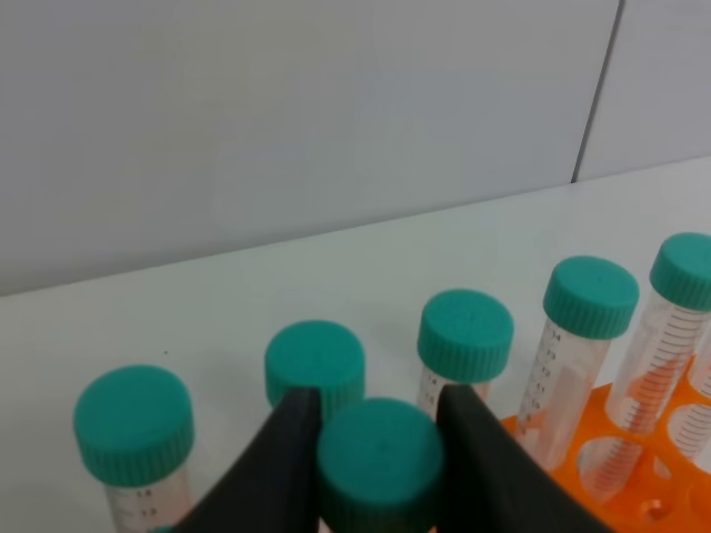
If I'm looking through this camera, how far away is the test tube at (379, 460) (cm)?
10.1 centimetres or so.
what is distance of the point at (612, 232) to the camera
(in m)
It's roughly 0.409 metres from the lens.
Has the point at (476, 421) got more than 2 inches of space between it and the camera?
Yes
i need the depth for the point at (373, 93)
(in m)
Close to 0.353 metres.
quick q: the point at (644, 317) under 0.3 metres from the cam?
Yes
